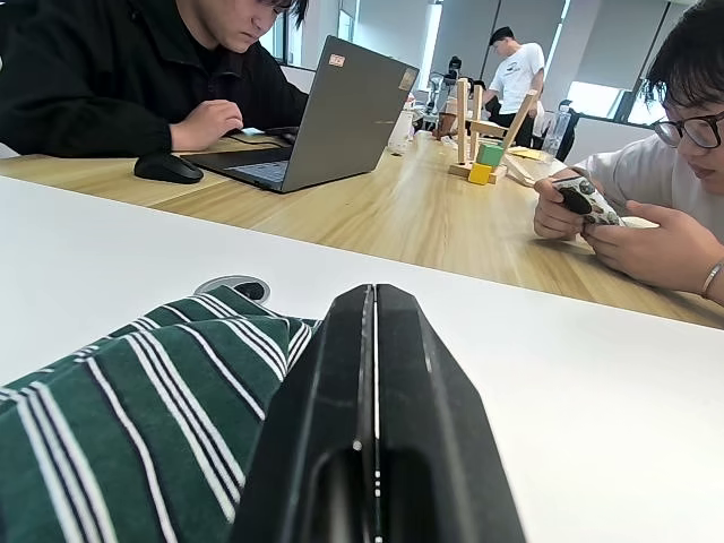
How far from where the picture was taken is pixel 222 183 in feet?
1.772

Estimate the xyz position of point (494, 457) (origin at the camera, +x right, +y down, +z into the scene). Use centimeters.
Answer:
(2.1, 2.7, 5.5)

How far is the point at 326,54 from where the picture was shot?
48.5 cm

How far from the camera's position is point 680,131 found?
1.515 ft

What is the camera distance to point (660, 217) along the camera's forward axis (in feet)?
1.491

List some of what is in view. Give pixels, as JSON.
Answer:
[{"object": "round cable grommet", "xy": [252, 291]}]

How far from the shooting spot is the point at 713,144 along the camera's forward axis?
439 mm

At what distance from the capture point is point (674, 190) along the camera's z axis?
1.991 feet

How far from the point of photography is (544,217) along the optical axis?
0.542 meters

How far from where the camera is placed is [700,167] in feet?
1.585

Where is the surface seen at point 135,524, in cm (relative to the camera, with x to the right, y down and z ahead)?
(-8.0, 8.3, 12.0)

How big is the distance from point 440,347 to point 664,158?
2.672ft
